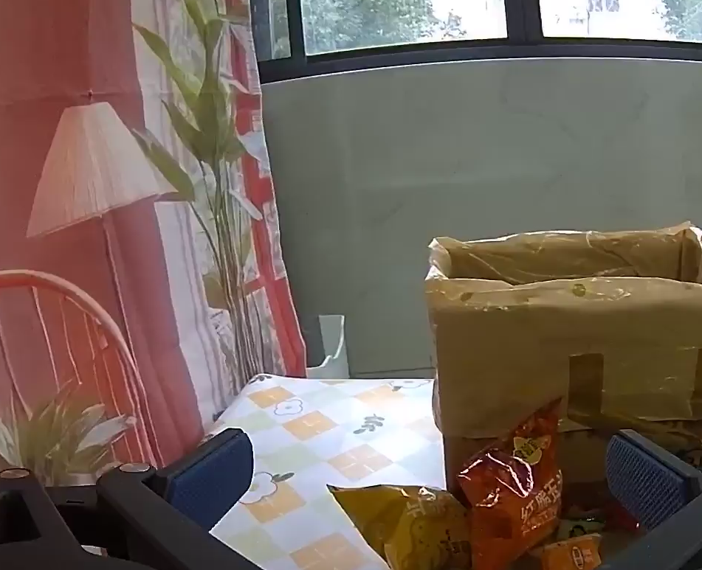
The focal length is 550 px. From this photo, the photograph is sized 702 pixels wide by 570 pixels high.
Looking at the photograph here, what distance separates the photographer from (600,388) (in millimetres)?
407

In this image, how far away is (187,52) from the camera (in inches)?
27.99

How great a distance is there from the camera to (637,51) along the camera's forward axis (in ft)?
4.958

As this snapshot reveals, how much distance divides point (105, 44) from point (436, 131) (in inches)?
46.48

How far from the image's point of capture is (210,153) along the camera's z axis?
0.791 m

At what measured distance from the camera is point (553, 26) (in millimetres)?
1568

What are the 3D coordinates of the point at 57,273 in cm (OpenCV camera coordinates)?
(-28.4, -1.4, 47.8)

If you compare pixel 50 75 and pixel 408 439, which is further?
pixel 408 439

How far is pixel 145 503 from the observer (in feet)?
0.280

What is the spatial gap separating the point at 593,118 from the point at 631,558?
1.683 meters

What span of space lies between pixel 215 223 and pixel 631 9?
1550 mm

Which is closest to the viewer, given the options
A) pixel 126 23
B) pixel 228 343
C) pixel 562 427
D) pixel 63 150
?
pixel 562 427

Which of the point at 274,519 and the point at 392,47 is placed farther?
the point at 392,47

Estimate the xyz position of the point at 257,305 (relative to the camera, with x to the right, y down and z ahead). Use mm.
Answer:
(-159, 34, 923)

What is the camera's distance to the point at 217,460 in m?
0.122

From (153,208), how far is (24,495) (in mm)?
609

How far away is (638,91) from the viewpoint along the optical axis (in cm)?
145.2

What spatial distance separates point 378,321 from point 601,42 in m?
1.180

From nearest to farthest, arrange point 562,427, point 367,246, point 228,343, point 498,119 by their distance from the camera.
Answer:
point 562,427, point 228,343, point 498,119, point 367,246

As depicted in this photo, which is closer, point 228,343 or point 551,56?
point 228,343

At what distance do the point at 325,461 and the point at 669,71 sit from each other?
61.34 inches

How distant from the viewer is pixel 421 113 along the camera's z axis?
1562 mm

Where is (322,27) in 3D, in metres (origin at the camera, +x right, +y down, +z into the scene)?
(-0.113, -0.833, 1.656)
